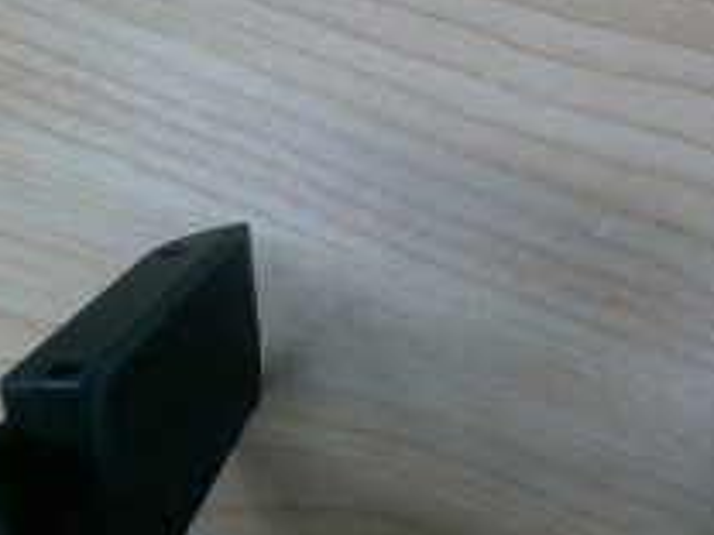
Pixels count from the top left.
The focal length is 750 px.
Q1. Who's farther from the camera here, pixel [114, 433] or pixel [108, 245]? Return JSON.
A1. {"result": "pixel [108, 245]"}

Q2. Compute the depth of pixel [8, 49] in camera coordinates. Answer in m. Return JSON.
A2. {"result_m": 0.140}

Q3. Estimate the distance from the camera to pixel [623, 306]. Answer in m. Return JSON.
A3. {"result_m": 0.102}

